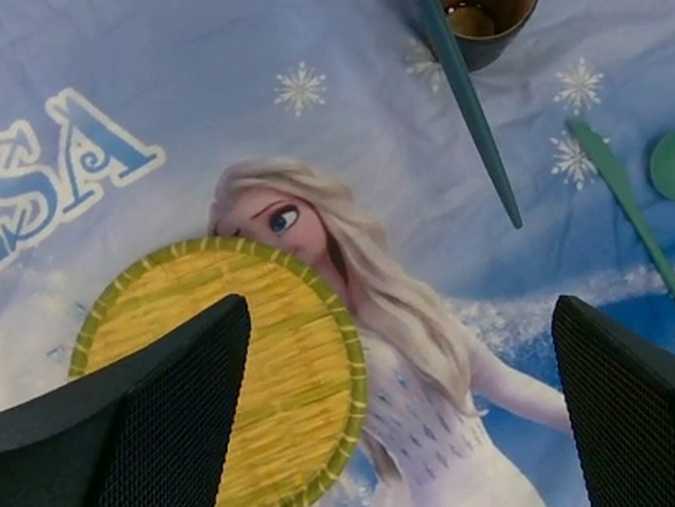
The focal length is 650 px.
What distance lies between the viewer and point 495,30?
399 millimetres

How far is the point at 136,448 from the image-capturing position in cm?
9.4

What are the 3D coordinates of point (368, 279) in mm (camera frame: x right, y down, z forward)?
(20, 16, 403)

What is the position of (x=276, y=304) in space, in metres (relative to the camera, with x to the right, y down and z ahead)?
(-0.036, 0.031, 0.402)

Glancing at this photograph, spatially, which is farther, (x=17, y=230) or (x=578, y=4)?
(x=17, y=230)

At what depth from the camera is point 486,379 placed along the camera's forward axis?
0.392m

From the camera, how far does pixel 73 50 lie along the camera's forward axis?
1.426 feet

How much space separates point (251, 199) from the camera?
16.39 inches

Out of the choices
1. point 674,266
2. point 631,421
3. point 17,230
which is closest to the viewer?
point 631,421

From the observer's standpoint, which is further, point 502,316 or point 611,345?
point 502,316

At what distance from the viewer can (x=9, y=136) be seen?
17.30 inches

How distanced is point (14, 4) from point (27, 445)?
0.449 meters

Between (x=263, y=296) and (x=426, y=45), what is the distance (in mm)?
186

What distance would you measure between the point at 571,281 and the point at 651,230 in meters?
0.063

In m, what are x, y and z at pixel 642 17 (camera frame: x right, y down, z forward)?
(0.195, -0.152, 0.390)

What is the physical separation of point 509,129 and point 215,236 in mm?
191

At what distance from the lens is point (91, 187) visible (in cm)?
42.5

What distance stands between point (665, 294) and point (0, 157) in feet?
1.416

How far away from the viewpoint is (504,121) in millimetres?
394

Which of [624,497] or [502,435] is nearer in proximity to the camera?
[624,497]

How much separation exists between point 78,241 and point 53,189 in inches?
1.48

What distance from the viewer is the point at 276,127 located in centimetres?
41.8

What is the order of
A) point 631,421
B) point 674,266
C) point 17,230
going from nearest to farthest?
point 631,421 < point 674,266 < point 17,230
